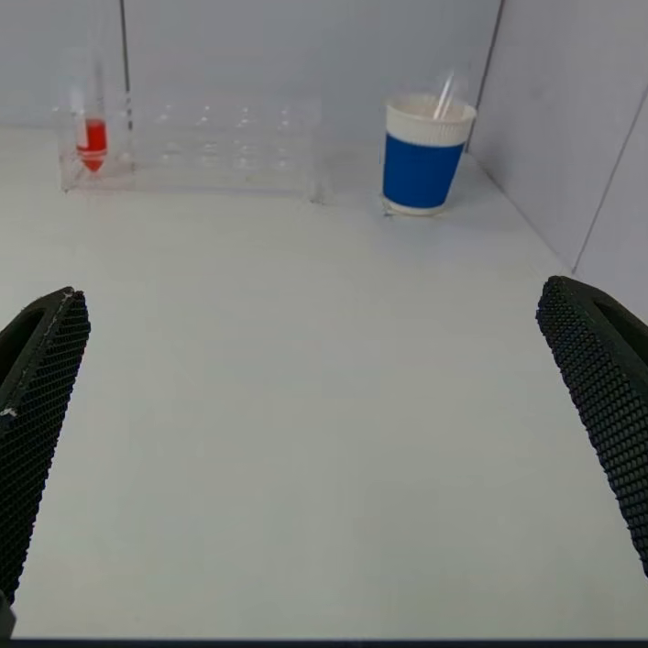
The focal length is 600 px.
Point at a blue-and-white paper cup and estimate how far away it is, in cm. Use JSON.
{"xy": [423, 137], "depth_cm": 49.6}
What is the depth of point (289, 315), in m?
0.399
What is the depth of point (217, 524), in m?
0.262
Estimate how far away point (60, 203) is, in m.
0.525
